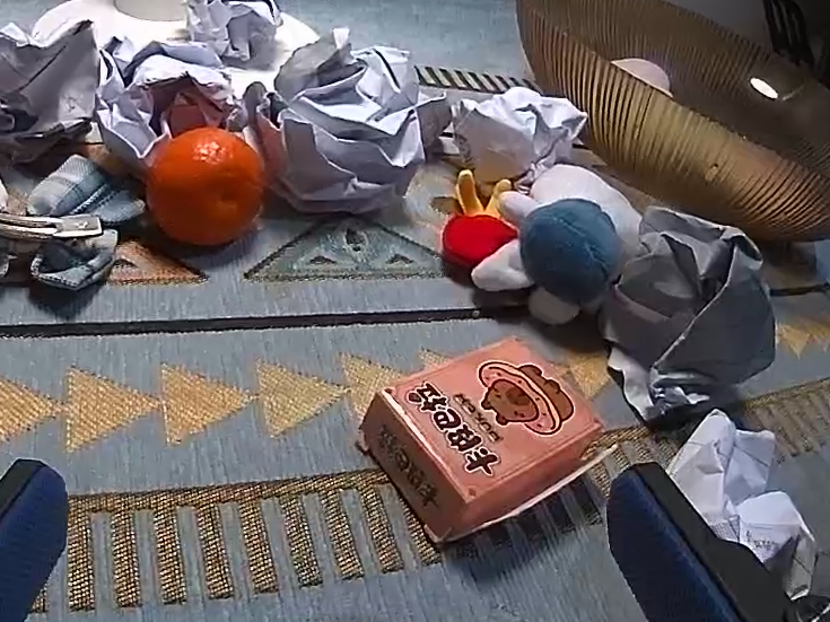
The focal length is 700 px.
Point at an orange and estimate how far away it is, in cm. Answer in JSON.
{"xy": [203, 189], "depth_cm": 22.1}
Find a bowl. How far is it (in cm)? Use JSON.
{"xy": [805, 184], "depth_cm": 25.1}
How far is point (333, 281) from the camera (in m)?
0.241
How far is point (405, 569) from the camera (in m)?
0.159
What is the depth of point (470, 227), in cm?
25.7
